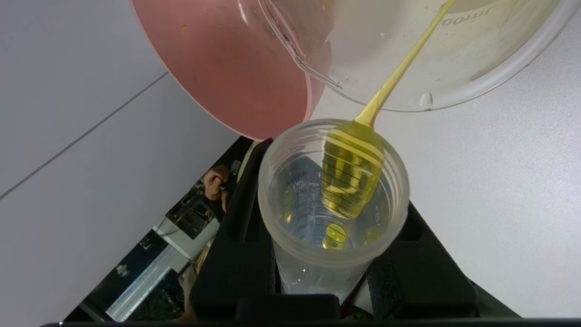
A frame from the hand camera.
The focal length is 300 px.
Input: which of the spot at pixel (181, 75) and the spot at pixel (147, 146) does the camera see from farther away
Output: the spot at pixel (147, 146)
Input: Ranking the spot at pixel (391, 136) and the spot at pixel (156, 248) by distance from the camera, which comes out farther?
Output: the spot at pixel (156, 248)
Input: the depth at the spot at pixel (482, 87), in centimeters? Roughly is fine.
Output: 7 centimeters
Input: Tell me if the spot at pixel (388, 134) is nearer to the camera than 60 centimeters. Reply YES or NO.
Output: YES
